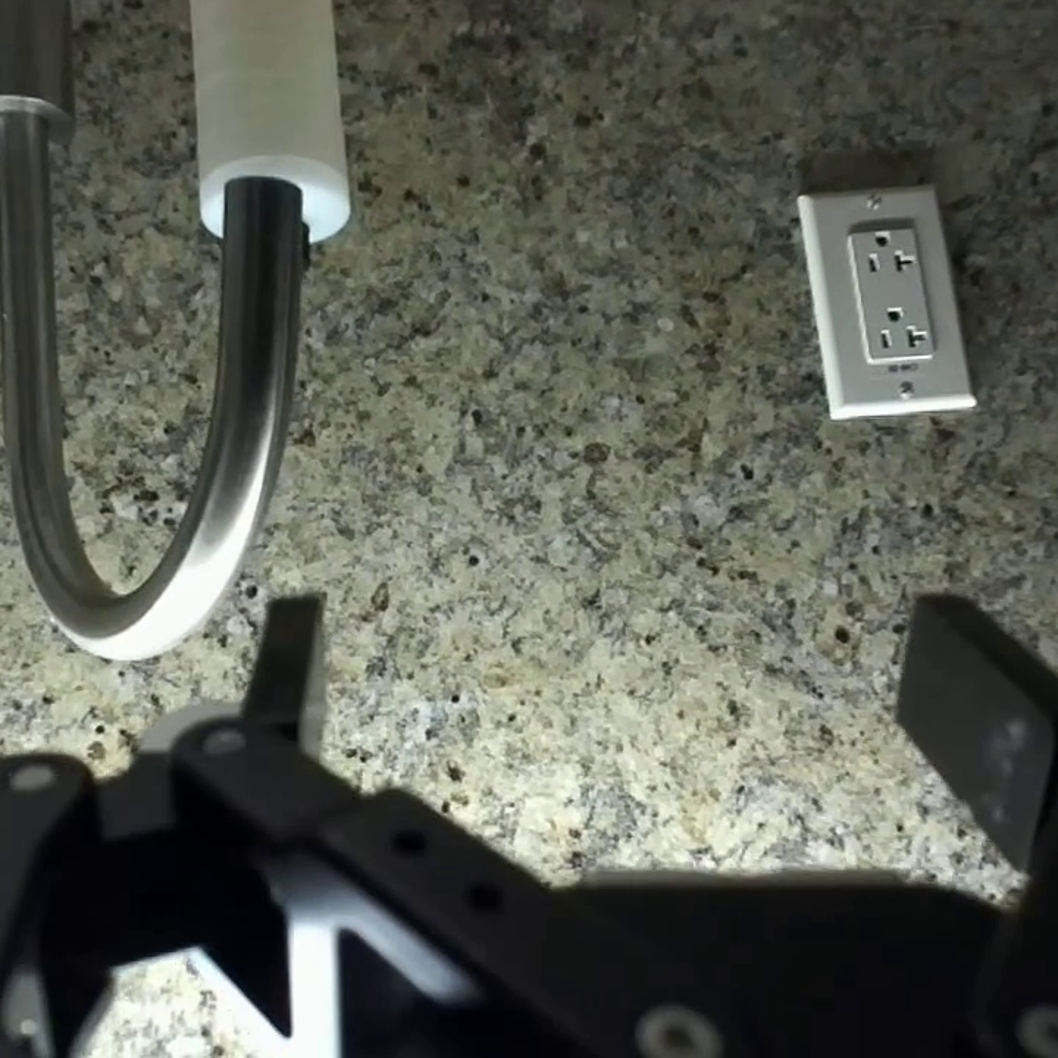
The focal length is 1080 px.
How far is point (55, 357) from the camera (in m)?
0.47
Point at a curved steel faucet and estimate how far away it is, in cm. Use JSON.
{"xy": [30, 368], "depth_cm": 46.3}
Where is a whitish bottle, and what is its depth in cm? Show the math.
Location: (268, 88)
Opposite edges: (198, 124), (341, 116)
Apparent span = sqrt((341 - 198)**2 + (124 - 116)**2) = 143 px
True span ~ 5.9 cm
Depth = focal length * true span / apparent span = 1080 * 5.9 / 143 = 44.6 cm
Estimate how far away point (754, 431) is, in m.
0.52
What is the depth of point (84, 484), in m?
0.52
